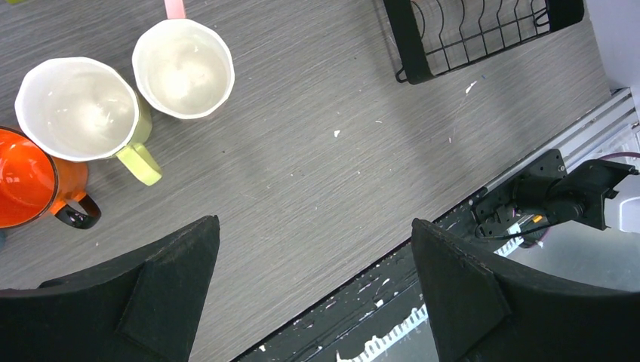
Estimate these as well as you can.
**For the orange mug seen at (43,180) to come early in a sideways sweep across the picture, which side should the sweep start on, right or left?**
left

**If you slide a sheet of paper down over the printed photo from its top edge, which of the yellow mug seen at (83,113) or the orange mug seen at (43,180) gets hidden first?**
the yellow mug

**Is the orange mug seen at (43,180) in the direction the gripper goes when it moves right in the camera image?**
no

